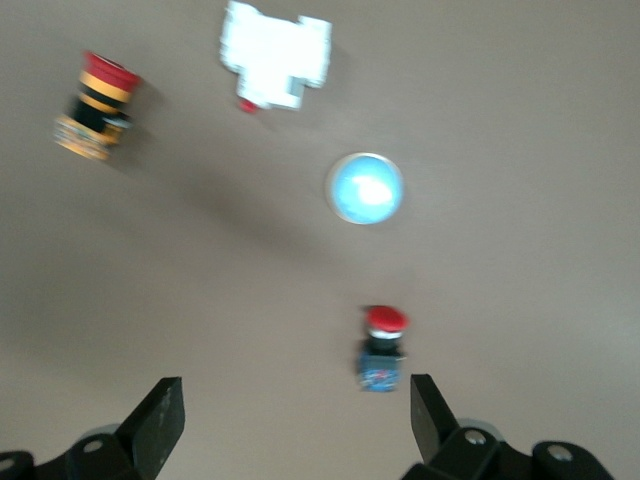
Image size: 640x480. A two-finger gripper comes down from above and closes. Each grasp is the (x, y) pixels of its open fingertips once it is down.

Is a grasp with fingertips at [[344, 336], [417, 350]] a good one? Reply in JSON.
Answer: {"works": true}

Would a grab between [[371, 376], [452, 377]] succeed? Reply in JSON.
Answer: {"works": false, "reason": "finger_hits_object"}

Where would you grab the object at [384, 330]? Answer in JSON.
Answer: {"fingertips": [[352, 341], [408, 349]]}

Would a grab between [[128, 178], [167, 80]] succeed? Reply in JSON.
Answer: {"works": false, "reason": "misses"}

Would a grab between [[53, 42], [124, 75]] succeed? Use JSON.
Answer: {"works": false, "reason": "finger_hits_object"}

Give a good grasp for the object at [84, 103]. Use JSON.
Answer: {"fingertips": [[74, 95], [140, 128]]}

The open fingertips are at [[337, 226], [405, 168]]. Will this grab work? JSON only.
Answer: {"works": true}

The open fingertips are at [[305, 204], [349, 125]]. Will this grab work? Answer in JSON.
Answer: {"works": false, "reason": "slips"}

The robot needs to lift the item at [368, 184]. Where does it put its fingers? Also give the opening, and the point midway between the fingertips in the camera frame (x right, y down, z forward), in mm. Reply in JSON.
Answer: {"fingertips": [[341, 225], [388, 150]], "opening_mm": 78, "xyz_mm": [38, -47, 346]}

